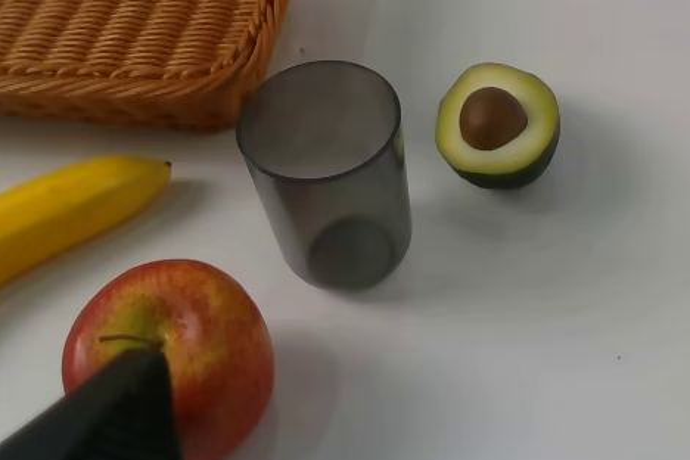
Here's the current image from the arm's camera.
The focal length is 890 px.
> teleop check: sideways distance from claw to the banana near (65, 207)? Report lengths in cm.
left: 18.7 centimetres
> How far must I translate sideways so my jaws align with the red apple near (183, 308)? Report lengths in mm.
left: 104 millimetres
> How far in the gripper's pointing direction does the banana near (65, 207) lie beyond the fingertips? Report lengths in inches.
approximately 11.5 inches
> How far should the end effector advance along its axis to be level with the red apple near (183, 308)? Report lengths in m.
approximately 0.195 metres
